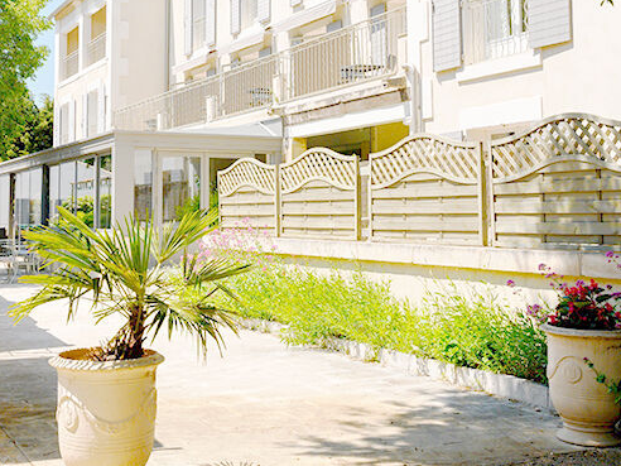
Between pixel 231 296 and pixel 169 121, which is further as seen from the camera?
pixel 169 121

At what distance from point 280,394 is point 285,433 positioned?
1091 mm

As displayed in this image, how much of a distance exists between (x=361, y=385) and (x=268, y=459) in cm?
210

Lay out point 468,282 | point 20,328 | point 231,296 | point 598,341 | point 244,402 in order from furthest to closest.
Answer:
point 20,328 > point 468,282 > point 244,402 > point 598,341 > point 231,296

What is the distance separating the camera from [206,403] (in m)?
5.46

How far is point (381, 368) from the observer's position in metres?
6.95

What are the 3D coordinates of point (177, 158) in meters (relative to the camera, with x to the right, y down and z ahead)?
(-2.70, -1.51, 15.55)

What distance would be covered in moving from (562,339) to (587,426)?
51 centimetres

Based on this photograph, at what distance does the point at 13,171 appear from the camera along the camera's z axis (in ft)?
70.4

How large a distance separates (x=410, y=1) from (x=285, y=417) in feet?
29.5

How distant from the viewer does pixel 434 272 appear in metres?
7.38

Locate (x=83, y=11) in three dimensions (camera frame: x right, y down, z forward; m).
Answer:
(-7.14, -6.96, 23.99)

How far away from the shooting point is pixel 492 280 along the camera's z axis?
6.73 m

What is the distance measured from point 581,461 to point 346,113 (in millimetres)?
10318

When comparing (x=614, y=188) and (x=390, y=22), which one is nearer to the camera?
(x=614, y=188)

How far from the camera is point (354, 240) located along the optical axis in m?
8.61

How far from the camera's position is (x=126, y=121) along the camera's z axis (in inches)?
824

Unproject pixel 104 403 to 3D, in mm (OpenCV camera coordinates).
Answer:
(-898, 742, 3299)

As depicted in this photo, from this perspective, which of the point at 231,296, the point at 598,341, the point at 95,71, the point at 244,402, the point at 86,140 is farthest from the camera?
the point at 95,71

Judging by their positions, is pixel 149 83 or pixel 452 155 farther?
pixel 149 83

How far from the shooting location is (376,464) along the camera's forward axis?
165 inches

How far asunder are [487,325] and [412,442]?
195 centimetres

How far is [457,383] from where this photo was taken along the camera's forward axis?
6250mm
